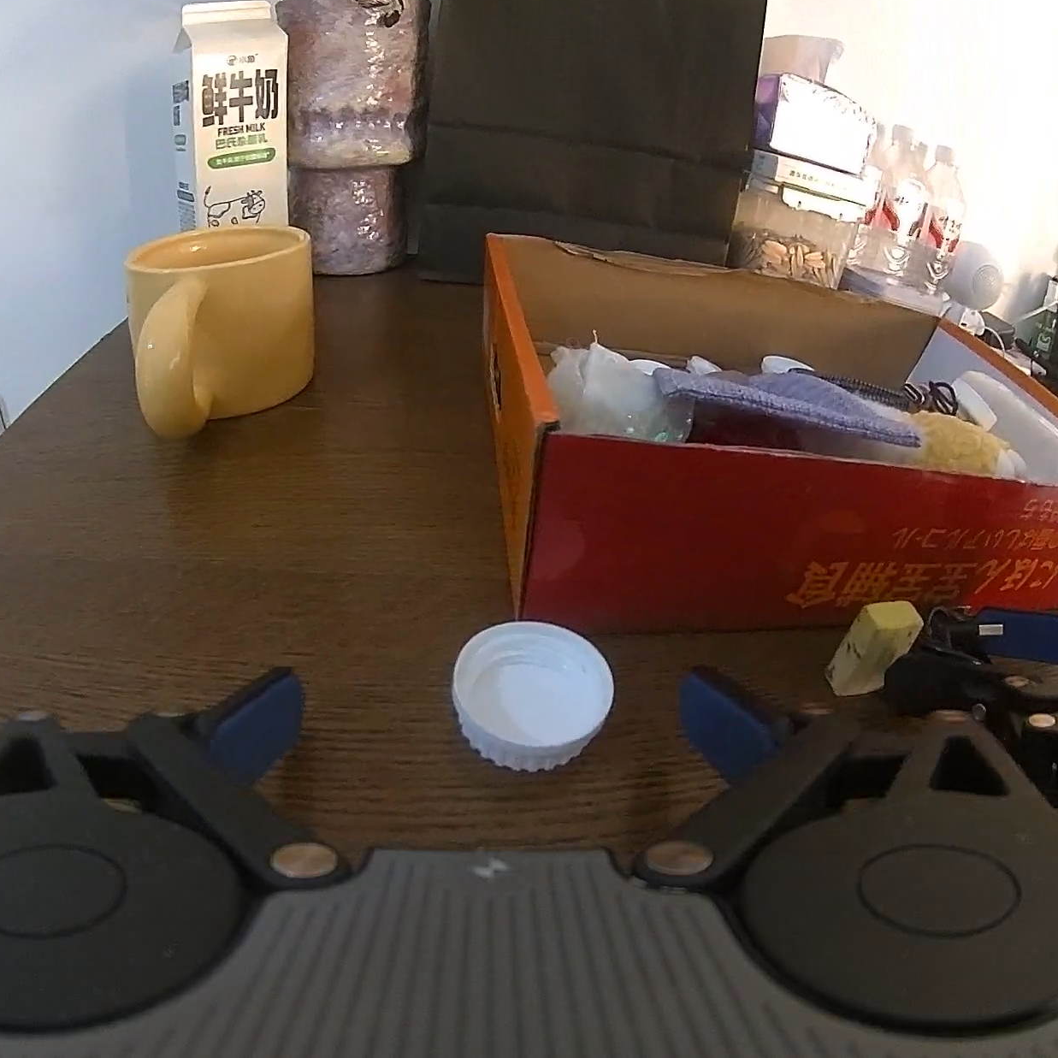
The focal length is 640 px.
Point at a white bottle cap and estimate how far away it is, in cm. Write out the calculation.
Position in the image: (532, 700)
Edges: (451, 697), (614, 697)
Size in the image = 614 - 451 = 163 px
True size ≈ 4.2 cm
Distance = focal length × true size / size in the image = 640 × 4.2 / 163 = 16.5 cm
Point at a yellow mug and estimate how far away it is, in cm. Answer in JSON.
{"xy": [220, 332], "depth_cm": 25.7}
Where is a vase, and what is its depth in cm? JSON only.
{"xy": [352, 135], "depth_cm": 41.1}
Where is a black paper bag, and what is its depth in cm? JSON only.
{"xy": [583, 101], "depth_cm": 41.4}
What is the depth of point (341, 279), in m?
0.485
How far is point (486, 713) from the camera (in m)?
0.152
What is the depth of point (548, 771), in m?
0.156
